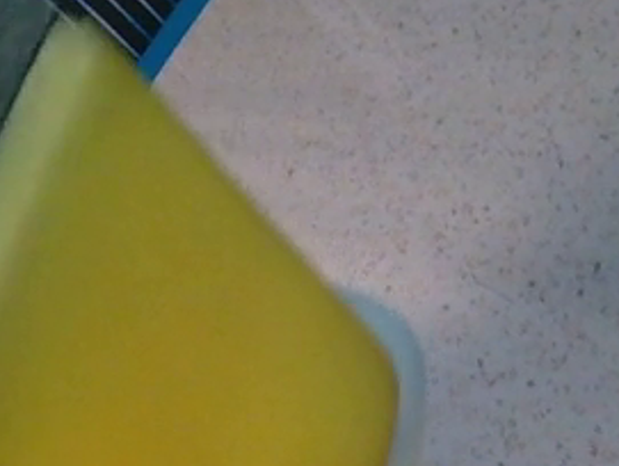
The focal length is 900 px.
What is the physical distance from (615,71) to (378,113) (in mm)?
134

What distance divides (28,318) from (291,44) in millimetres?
556

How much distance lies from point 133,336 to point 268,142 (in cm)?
48.5

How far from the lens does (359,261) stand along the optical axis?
1.408 feet

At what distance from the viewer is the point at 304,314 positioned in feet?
0.246

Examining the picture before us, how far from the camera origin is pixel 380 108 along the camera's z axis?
0.493m

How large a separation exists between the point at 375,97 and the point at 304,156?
5.0 cm

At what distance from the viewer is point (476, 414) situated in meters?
0.335

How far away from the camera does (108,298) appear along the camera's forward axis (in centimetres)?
6.0

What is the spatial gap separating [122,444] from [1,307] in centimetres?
1.4

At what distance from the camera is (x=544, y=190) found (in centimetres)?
38.2

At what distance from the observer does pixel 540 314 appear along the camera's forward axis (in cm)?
34.5

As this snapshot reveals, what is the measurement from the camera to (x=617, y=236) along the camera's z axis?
34.4cm

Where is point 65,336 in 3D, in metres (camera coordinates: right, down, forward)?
(-0.016, 0.007, 0.057)

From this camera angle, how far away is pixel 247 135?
1.845 feet

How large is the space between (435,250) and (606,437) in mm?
130

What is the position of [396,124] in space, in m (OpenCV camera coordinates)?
(0.045, -0.055, 0.474)

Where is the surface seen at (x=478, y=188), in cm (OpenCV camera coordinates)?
(7.6, -1.9, 40.8)
